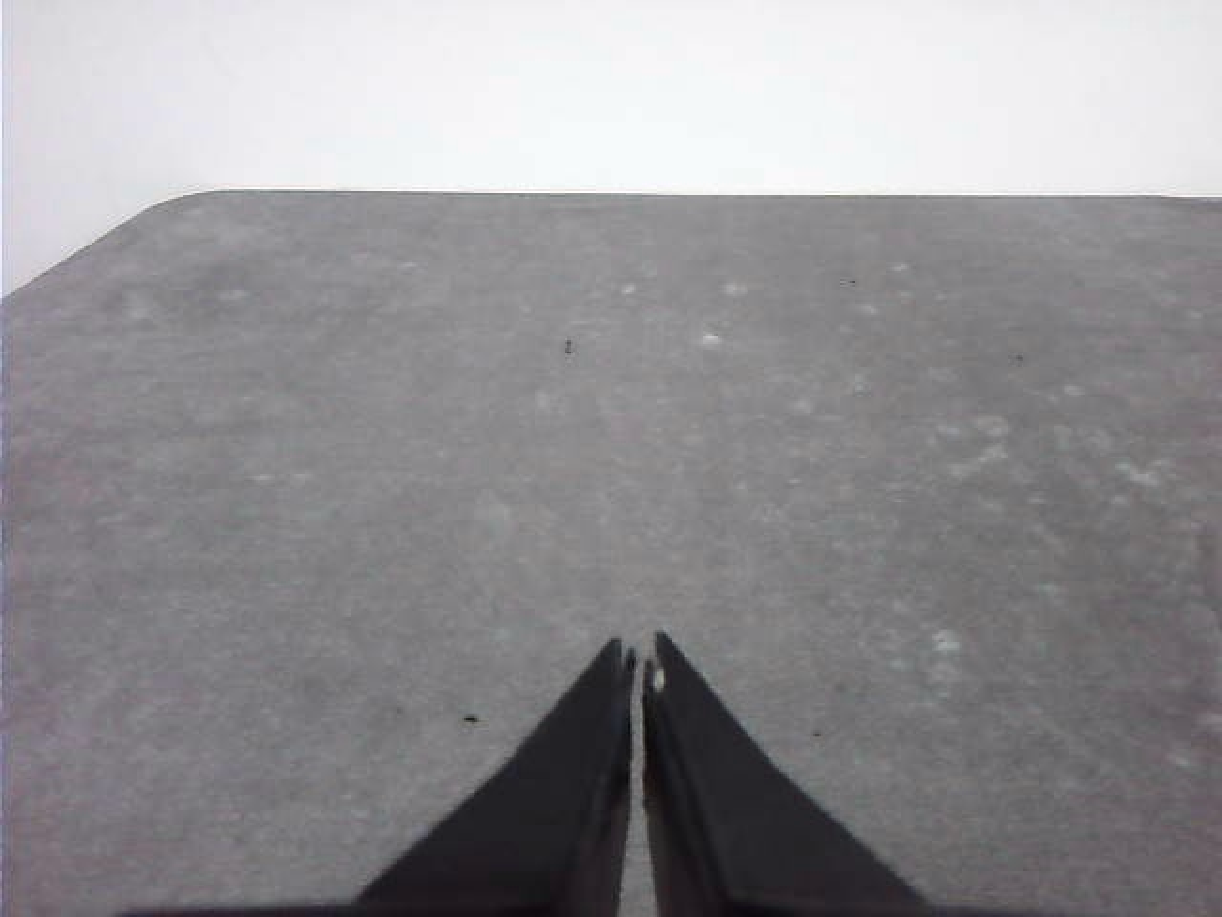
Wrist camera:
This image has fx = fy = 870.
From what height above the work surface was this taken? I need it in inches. Roughly 8.1 inches
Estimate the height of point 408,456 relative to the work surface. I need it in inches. Roughly 0.0 inches
